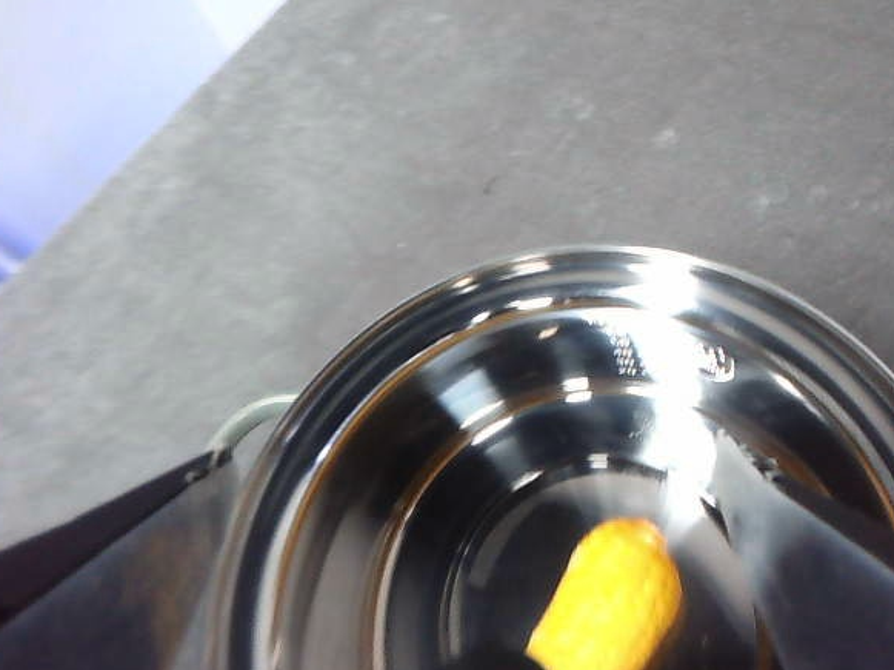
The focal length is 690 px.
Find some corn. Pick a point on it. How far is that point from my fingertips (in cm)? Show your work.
Where the fingertips would meet: pixel (482, 464), depth ≈ 13.4 cm
Corn: pixel (607, 610), depth ≈ 24.3 cm
Ahead = object depth - fingertip depth = 24.3 - 13.4 = 10.9 cm
Right of the fingertips ≈ 4.3 cm
Down from the fingertips ≈ 7.2 cm
Distance = √(ahead² + right² + down²) = √(10.9² + 4.3² + 7.2²) = 13.8 cm
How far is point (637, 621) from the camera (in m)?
0.241
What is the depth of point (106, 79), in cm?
110.6
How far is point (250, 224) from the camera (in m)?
0.529
